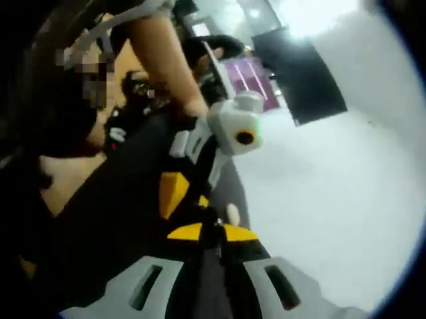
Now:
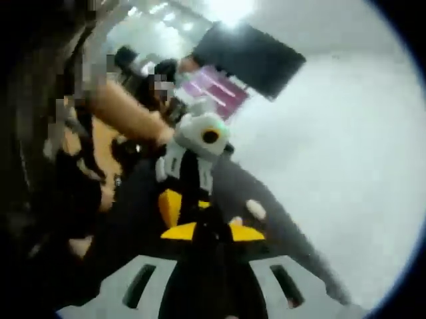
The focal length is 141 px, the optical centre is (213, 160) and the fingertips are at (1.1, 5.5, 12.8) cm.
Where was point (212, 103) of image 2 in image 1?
[261, 105]
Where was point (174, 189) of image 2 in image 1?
[185, 174]
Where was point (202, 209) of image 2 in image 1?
[203, 208]
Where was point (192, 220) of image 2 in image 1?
[198, 220]
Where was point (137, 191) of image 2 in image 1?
[140, 151]
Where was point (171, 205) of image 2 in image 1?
[176, 190]
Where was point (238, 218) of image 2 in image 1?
[219, 221]
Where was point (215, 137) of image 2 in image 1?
[249, 140]
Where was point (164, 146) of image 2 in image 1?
[194, 120]
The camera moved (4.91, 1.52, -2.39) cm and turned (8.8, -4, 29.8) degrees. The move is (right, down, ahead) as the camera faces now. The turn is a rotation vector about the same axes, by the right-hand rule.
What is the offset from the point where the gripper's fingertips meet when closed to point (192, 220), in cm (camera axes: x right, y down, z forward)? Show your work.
Same point in image 1: (198, 220)
Lens distortion: small
Corrected for the turn = (198, 220) rotated by (-8.8, 4, -29.8) degrees = (247, 244)
Disparity in x = 247 − 192 = 55 px
Pixels from centre = 247 − 213 = 34 px
Depth = (focal length × move right − pixels from centre × move ahead) ÷ disparity = (141 × 4.91 − 34 × (-2.39)) ÷ 55 = (692.31 − (-81.26)) ÷ 55 = 773.57 ÷ 55 = 14.1 cm
Right of the camera ≈ -2.2 cm
Down from the camera ≈ 6.5 cm
Offset = (right, down, depth) − fingertips = (-2.2, 6.5, 14.1) − (1.1, 5.5, 12.8) = (-3.3, 1.0, 1.3) cm
If I closed now, would that point be between the fingertips? maybe
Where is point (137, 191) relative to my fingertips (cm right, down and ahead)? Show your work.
Same point in image 1: (140, 151)
Lens distortion: too large to triangulate
Depth ≈ 15.9 cm
Right of the camera ≈ -9.7 cm
Down from the camera ≈ 3.9 cm
Offset = (right, down, depth) − fingertips = (-9.7, 3.9, 15.9) − (1.1, 5.5, 12.8) = (-10.8, -1.6, 3.1) cm
If I closed now, would that point be between the fingertips? no
